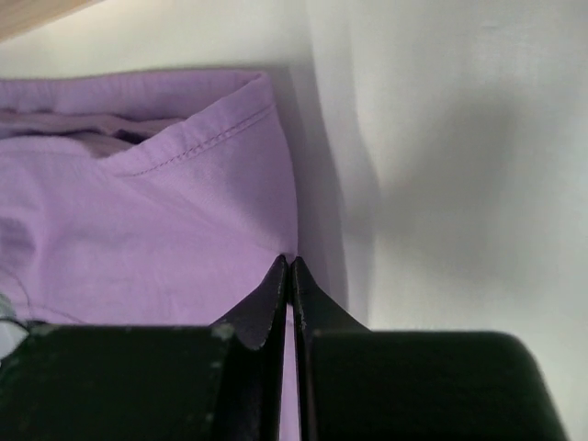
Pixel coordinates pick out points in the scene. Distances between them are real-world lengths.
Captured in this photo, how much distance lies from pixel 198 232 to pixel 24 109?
0.17 metres

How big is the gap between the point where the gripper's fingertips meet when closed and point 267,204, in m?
0.03

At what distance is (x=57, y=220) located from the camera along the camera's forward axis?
27.7 cm

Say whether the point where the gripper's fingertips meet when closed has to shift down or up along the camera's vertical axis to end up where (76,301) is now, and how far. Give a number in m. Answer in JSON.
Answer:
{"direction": "down", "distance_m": 0.053}

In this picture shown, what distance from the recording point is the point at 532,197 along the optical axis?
0.11 meters

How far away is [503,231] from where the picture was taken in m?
0.12

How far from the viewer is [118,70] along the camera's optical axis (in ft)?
0.68

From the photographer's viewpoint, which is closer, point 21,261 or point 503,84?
point 503,84

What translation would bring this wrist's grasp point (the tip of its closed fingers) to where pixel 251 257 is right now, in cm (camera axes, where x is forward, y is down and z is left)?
(3.4, 0.1, 2.0)

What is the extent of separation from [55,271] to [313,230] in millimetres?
262

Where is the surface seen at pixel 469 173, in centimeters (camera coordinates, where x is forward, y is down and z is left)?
(12.2, -1.6, -5.9)

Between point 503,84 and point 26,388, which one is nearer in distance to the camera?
point 26,388

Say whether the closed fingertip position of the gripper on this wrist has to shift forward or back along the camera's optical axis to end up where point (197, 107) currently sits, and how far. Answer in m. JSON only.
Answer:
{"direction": "forward", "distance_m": 0.025}

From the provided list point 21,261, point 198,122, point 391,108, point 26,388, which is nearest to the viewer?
point 26,388

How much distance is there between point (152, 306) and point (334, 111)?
7.62 inches

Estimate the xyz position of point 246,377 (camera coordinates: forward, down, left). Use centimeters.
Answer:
(4.9, 2.1, 0.7)

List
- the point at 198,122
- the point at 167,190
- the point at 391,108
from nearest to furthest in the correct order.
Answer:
1. the point at 391,108
2. the point at 198,122
3. the point at 167,190

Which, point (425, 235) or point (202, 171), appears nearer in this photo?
point (425, 235)

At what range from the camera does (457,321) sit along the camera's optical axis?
0.14 meters

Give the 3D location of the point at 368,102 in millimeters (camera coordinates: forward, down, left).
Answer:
(132, -43, -27)

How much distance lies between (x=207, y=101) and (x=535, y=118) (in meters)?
0.13

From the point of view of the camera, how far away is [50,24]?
0.23 m

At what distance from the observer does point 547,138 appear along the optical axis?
0.349 ft

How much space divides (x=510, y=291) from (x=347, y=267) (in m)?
0.07

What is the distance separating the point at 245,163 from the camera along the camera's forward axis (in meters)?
0.16

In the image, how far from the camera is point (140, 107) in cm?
19.6

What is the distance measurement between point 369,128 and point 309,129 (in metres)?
0.03
